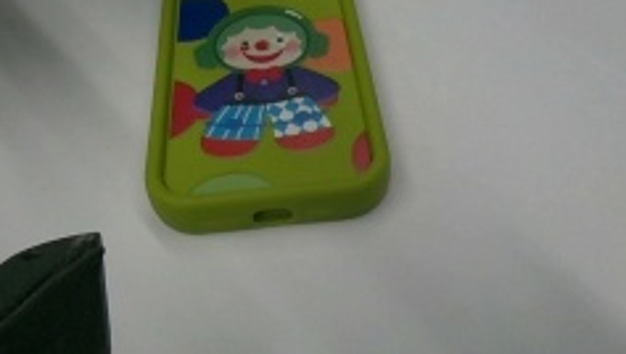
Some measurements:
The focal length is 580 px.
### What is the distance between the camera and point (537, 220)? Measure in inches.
Roughly 6.8 in.

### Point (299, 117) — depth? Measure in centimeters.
18.9 cm from the camera.

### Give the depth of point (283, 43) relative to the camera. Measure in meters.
About 0.213 m.

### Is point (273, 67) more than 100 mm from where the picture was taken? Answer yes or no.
yes

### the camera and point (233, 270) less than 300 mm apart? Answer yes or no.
yes

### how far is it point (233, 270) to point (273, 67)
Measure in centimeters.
roughly 7.7 cm

